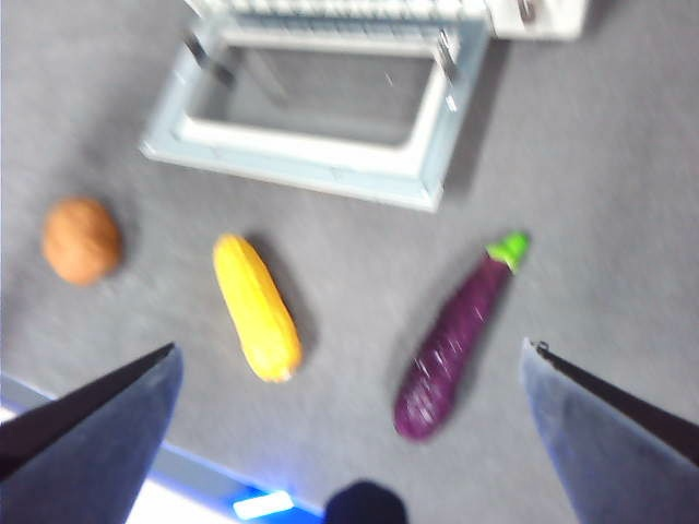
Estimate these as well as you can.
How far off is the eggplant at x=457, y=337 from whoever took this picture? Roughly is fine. 35 centimeters or so.
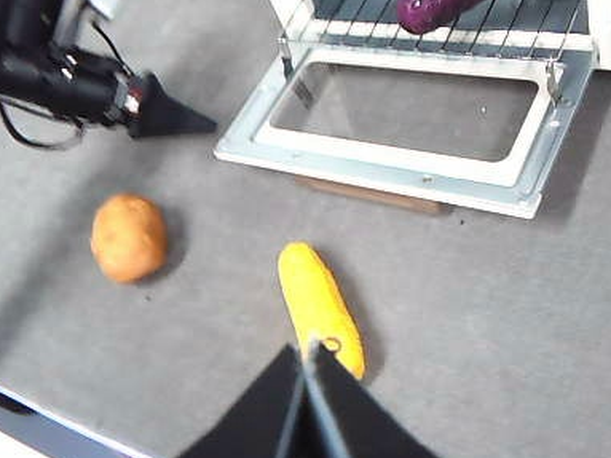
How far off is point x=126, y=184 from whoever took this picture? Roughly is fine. 73 centimeters or so.
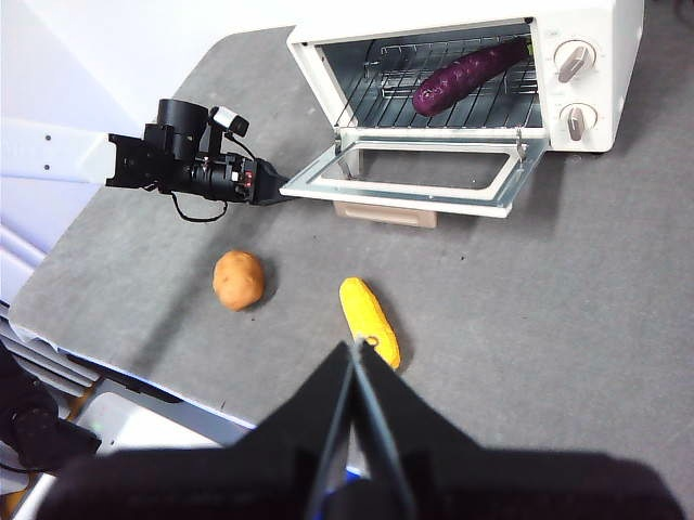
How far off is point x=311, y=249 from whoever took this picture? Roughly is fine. 67 centimeters or so.
